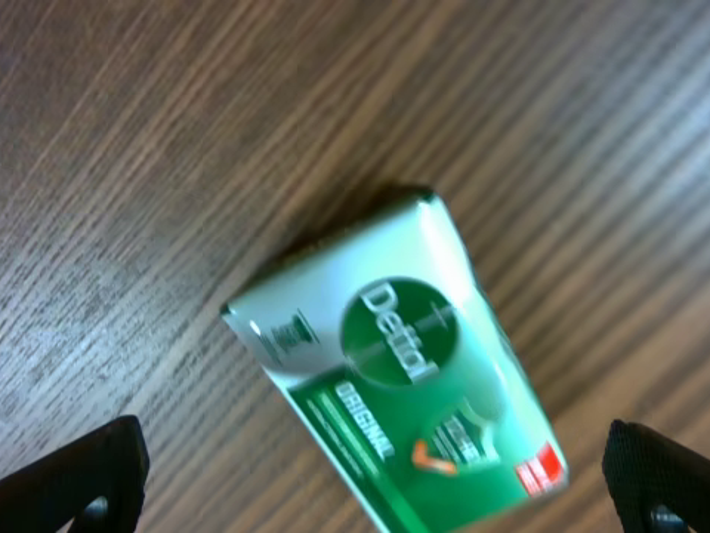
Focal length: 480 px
- 0.2 m — is pixel column 453, row 179 closer than that to the camera?
A. No
B. Yes
- B. Yes
- 0.2 m — is pixel column 595, row 37 closer than that to the camera?
A. No
B. Yes
- B. Yes
- 0.063 m — is pixel column 52, row 125 closer than that to the camera?
A. Yes
B. No
- B. No
- 0.06 m — is pixel column 564, row 502 closer than that to the camera?
A. Yes
B. No
- B. No
- 0.081 m — is pixel column 45, row 295 closer than that to the camera?
A. No
B. Yes
- A. No
- 0.08 m — is pixel column 311, row 256 closer than that to the camera?
A. No
B. Yes
- A. No
- Can you estimate how far pixel column 108, row 434 is from pixel column 45, row 295?
A. 0.024 m
B. 0.014 m
C. 0.075 m
D. 0.043 m
- C. 0.075 m
- So is pixel column 108, row 434 further from the camera than 0.2 m, would you say?
A. No
B. Yes
- A. No
